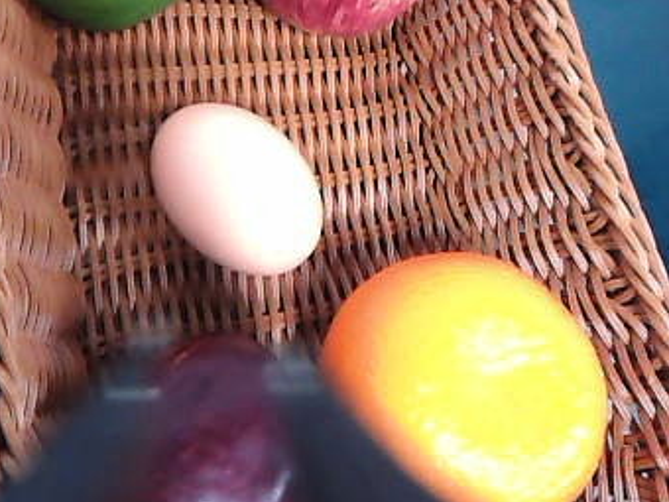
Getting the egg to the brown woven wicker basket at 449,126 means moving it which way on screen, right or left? right
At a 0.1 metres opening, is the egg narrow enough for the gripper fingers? yes
